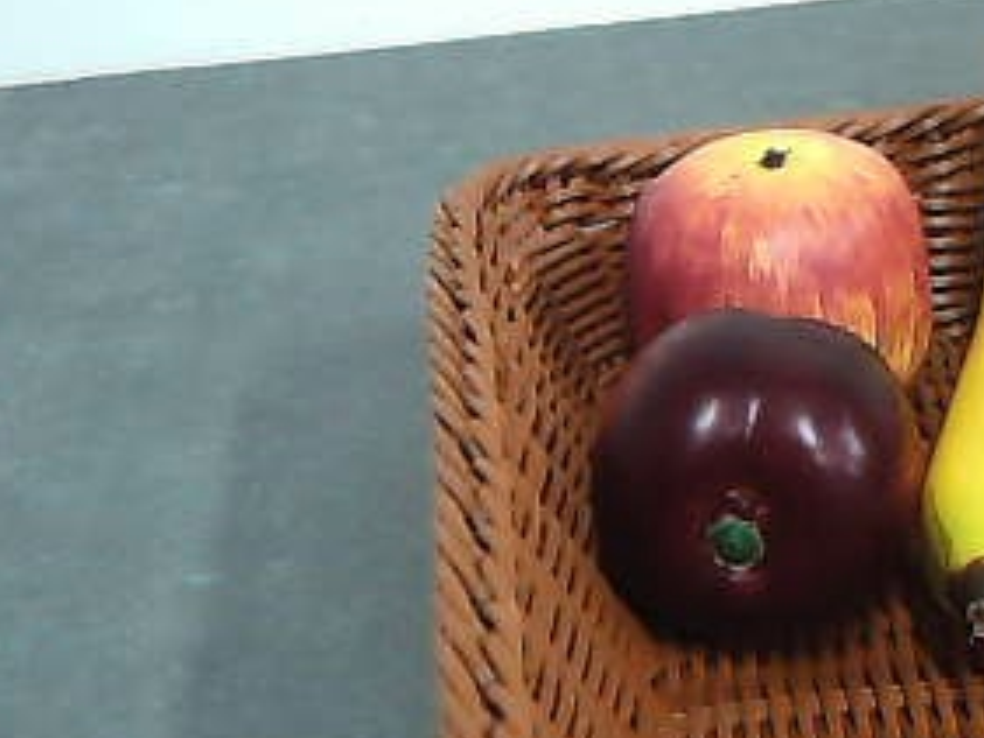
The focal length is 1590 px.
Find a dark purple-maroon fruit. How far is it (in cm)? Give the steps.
Location: (758, 456)
Edges: (593, 473), (919, 473)
Apparent size = 919 - 593 = 326 px
True size: about 6.2 cm
Distance from the camera = focal length * true size / apparent size = 1590 * 6.2 / 326 = 30.2 cm
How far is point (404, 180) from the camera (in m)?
0.570
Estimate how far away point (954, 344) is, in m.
0.386
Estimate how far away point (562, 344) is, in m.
0.389
